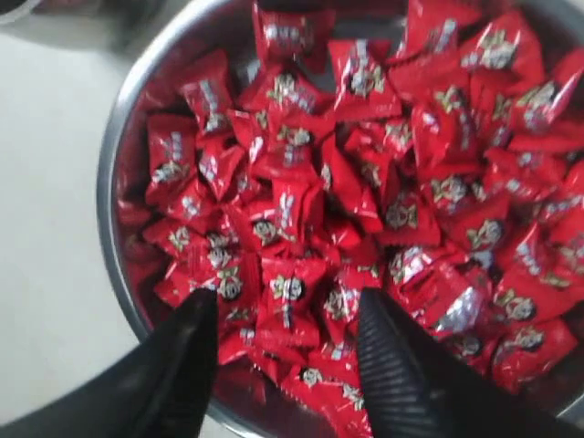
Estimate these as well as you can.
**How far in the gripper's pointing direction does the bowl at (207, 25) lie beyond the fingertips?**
About 4.0 in.

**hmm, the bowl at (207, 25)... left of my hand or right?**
Left.

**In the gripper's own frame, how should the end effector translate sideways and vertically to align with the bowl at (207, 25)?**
1.3 in to the left, then 2.9 in up.

